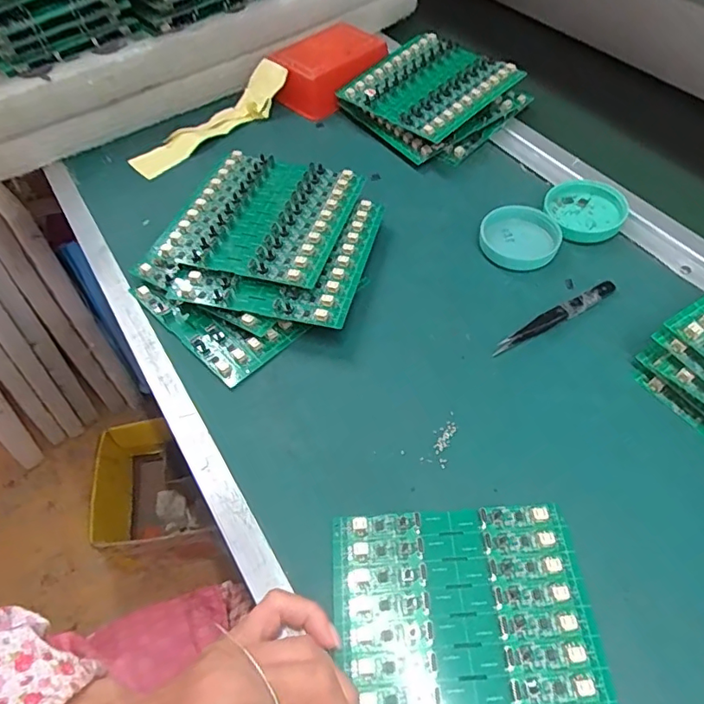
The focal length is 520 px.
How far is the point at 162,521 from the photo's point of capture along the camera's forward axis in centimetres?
107.3

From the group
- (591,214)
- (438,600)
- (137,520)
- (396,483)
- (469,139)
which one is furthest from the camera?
(137,520)

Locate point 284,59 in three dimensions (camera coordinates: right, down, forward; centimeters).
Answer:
(-7.6, -33.0, 58.6)

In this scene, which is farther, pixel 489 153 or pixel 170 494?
pixel 170 494

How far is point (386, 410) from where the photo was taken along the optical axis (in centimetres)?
35.0

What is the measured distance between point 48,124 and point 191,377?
13.30 inches

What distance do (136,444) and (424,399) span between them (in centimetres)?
87.8

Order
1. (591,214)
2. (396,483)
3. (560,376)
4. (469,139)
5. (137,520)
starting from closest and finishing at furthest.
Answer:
(396,483) → (560,376) → (591,214) → (469,139) → (137,520)

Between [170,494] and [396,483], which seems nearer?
[396,483]

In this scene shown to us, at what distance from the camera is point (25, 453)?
117.2 centimetres

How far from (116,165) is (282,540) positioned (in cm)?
42.5

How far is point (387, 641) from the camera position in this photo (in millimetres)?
265

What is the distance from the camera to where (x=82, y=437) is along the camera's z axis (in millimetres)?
1212

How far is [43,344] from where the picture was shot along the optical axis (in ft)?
3.37

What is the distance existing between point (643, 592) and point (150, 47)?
2.084ft

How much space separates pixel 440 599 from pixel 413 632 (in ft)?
0.07

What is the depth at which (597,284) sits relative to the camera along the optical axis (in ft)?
1.30

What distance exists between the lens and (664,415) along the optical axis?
1.095 feet

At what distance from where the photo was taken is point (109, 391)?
3.905 feet

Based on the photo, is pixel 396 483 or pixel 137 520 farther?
pixel 137 520

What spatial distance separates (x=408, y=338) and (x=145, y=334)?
199mm

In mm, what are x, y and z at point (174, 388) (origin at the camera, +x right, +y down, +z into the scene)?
(-126, 26, 373)

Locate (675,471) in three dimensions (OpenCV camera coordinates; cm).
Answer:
(20.0, 7.4, 31.3)
